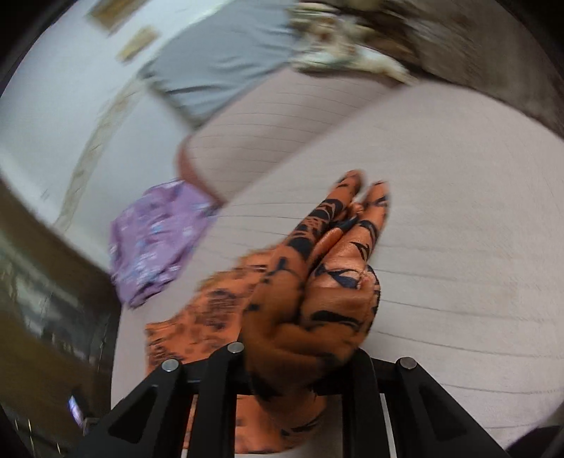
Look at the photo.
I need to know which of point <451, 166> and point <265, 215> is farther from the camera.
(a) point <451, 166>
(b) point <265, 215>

(b) point <265, 215>

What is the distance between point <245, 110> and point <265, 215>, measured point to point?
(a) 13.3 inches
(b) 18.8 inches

(a) 13.3 inches

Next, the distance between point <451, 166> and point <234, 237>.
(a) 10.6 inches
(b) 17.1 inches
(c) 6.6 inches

(b) 17.1 inches

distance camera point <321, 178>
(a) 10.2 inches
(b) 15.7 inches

(b) 15.7 inches

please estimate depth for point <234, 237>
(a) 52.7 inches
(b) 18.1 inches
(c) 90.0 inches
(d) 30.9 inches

(b) 18.1 inches

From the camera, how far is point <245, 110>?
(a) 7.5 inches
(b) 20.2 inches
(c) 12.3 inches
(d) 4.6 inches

(b) 20.2 inches

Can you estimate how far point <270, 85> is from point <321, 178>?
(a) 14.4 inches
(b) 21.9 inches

(a) 14.4 inches

